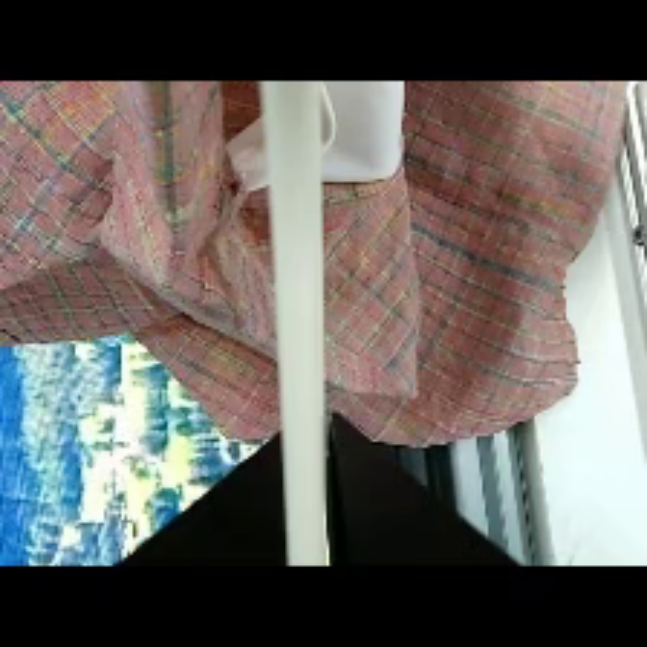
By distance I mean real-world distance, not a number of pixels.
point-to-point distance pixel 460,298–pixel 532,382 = 0.052 m.
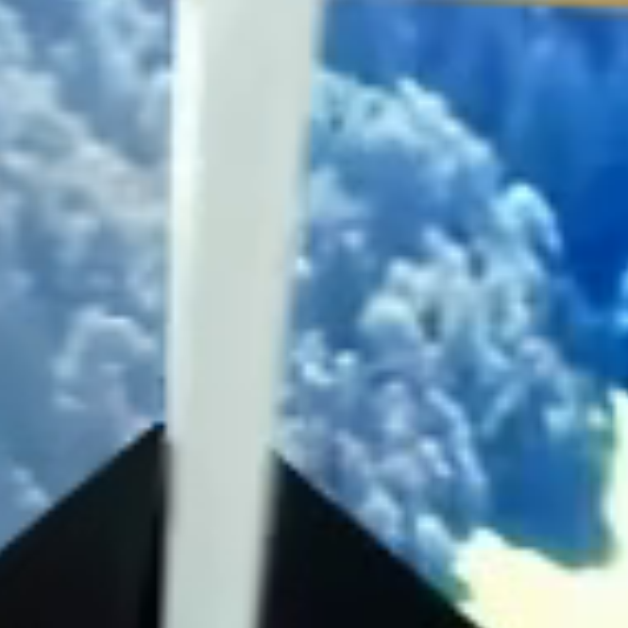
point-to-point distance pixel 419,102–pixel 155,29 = 0.045 m.
